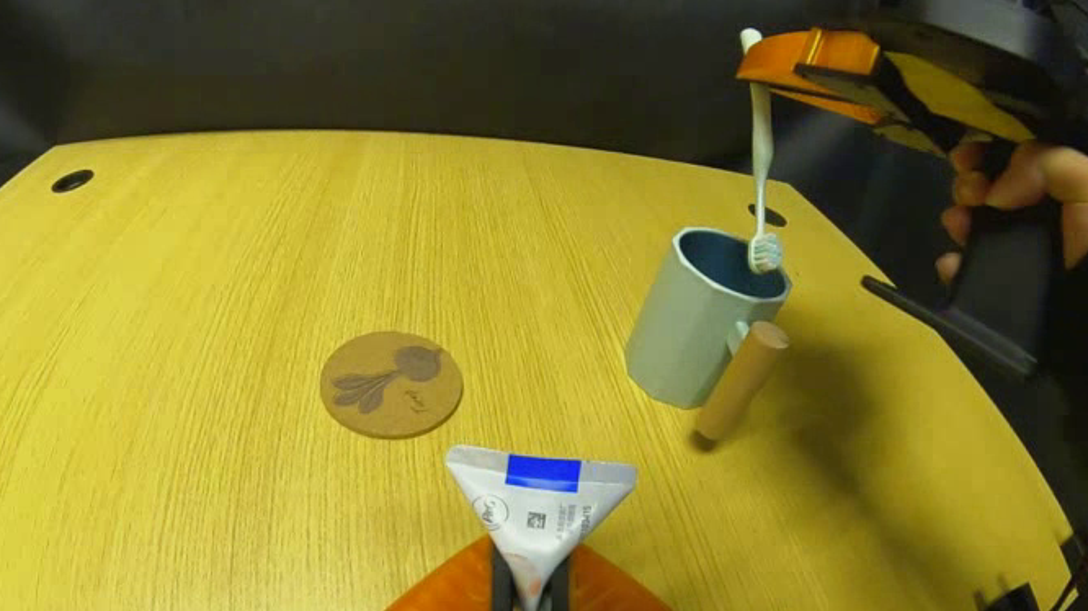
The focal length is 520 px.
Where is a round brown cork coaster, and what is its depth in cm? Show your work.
Position in the image: (391, 378)
Edge pixels: (319, 384), (461, 384)
Size in the image = 461 - 319 = 142 px
Real size ≈ 7.9 cm
Distance from the camera = focal length × real size / size in the image = 520 × 7.9 / 142 = 28.9 cm
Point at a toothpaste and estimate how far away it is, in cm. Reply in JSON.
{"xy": [544, 500], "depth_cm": 12.9}
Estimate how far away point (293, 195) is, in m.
0.42
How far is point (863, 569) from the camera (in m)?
0.24
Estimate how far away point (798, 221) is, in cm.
61.7
